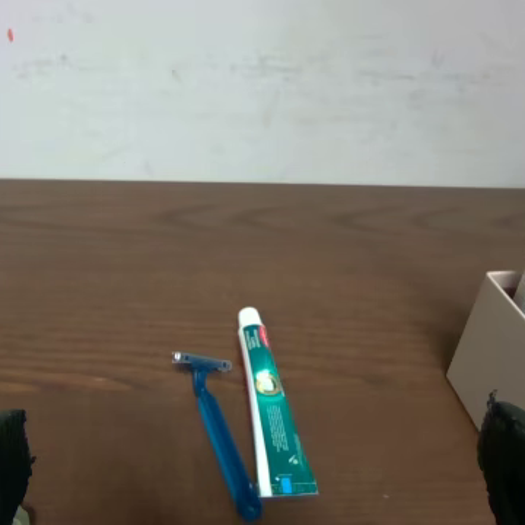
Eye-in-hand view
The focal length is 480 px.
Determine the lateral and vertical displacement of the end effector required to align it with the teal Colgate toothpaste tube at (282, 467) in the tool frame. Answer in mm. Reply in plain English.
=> Aligning the claw with the teal Colgate toothpaste tube at (282, 467) in the tool frame takes 21 millimeters to the right and 146 millimeters down.
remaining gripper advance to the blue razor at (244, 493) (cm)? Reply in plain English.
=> Looking down the gripper's axis, the fingertips are behind the blue razor at (244, 493) by 10.4 centimeters.
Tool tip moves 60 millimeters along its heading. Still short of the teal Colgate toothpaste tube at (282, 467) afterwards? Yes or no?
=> Yes
